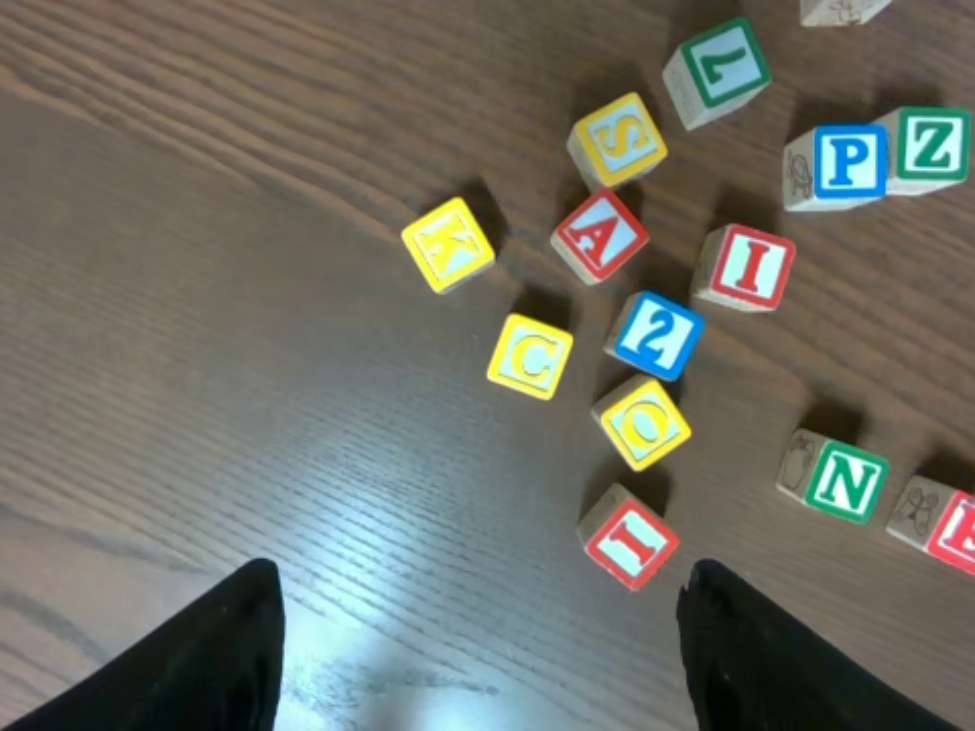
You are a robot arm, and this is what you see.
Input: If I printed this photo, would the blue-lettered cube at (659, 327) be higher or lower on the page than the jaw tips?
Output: Higher.
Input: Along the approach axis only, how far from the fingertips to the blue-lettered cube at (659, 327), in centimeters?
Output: 18.4 cm.
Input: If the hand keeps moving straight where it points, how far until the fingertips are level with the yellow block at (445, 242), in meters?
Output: 0.200 m.
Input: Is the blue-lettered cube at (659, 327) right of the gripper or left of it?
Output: Right.
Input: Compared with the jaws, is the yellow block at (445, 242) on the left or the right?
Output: Left.
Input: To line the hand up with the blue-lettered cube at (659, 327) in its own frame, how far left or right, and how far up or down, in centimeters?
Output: 7.7 cm to the right, then 3.5 cm down.
